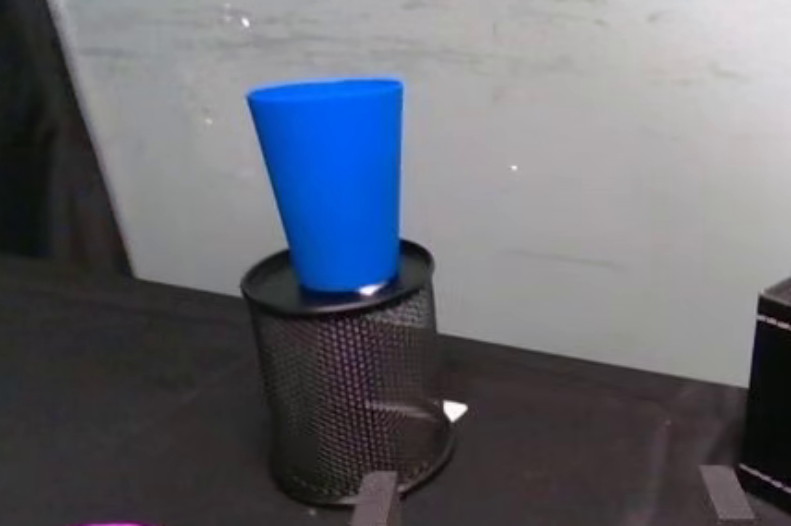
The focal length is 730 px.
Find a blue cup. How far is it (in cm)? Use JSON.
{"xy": [329, 137], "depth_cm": 27.4}
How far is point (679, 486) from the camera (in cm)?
32.3
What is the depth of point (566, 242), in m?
0.718
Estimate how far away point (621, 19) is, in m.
0.616
